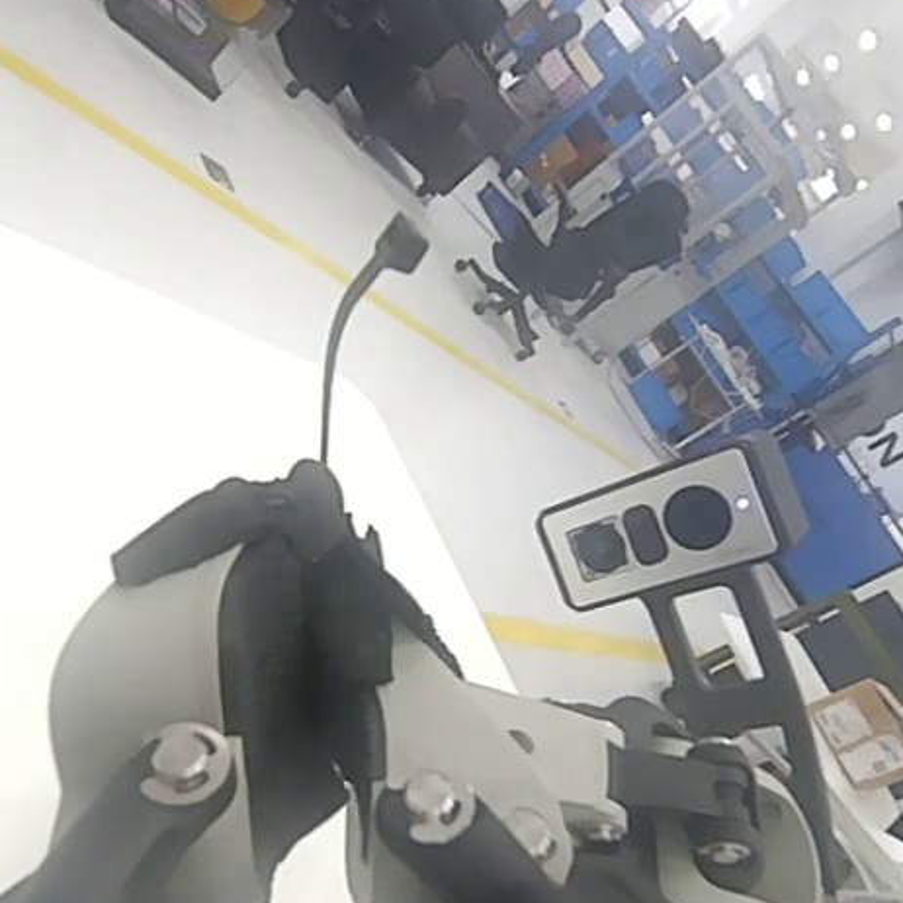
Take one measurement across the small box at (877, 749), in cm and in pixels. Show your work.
True size ~ 27.1 cm
Edges: (849, 687), (894, 785)
Size in pixels = sqrt((894 - 849)**2 + (785 - 687)**2) = 108 px
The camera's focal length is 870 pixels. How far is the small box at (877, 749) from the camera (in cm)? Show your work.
Depth = focal length * true size / size in pixels = 870 * 27.1 / 108 = 218.3 cm
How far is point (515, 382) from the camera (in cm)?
436.1
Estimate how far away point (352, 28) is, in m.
3.94
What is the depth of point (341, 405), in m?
0.86
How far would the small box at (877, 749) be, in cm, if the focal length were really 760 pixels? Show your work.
Depth = focal length * true size / size in pixels = 760 * 27.1 / 108 = 190.7 cm
